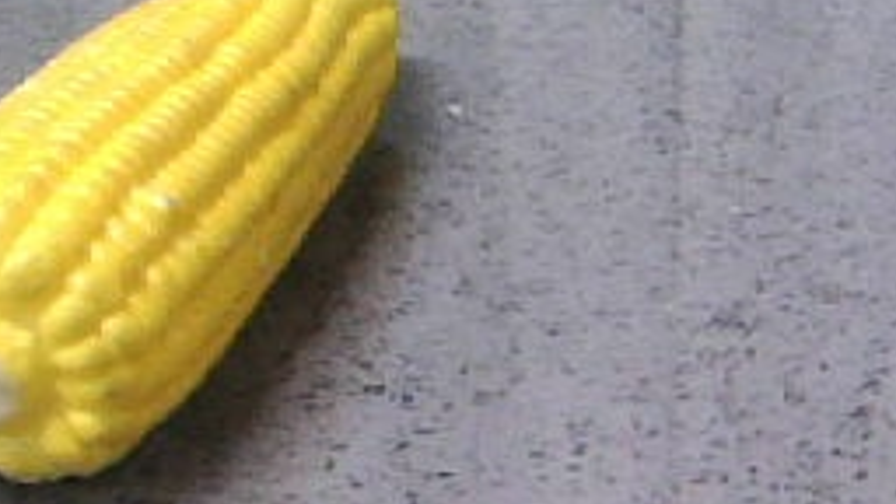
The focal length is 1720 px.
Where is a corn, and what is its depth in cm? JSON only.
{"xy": [64, 264], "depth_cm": 23.5}
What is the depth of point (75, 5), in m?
0.438
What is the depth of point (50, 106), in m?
0.267
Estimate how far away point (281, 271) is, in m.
0.320
